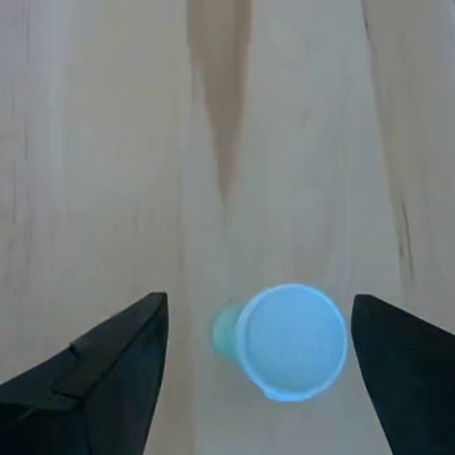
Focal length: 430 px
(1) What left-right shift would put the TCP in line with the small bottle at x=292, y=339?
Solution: It's 0.4 centimeters to the right.
